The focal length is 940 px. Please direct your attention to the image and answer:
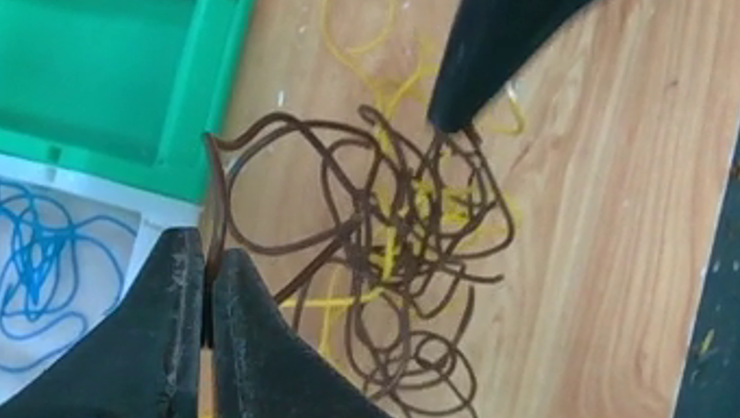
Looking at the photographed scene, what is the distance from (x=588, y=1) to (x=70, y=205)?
384 mm

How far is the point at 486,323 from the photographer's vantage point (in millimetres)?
458

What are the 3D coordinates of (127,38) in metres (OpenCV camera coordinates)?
(-0.135, -0.095, 0.504)

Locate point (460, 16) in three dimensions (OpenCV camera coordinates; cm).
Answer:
(1.3, -3.0, 14.6)

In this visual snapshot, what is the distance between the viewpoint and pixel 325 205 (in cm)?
47.6

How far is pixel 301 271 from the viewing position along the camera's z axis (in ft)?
1.552

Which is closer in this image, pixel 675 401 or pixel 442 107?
pixel 442 107

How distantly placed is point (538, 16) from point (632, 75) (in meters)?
0.327

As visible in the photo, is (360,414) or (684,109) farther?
(684,109)

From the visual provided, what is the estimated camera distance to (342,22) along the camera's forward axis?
0.486 m

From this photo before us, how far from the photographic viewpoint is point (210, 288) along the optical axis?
123 millimetres

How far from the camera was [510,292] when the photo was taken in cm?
45.8

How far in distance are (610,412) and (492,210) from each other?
10.3 cm

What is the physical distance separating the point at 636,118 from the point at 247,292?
37.1 cm

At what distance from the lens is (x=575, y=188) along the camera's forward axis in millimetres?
459

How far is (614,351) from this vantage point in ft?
1.470

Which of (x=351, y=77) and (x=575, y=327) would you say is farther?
(x=351, y=77)

